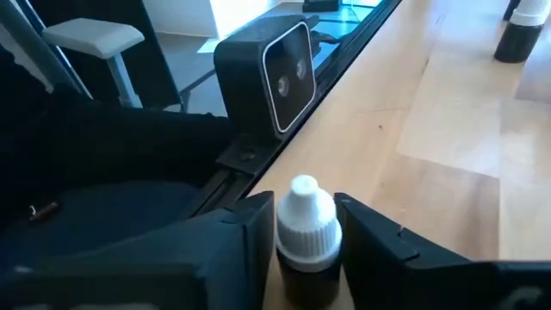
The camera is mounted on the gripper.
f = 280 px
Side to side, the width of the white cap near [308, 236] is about 1.5 cm.
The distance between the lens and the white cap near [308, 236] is 6.5 cm.
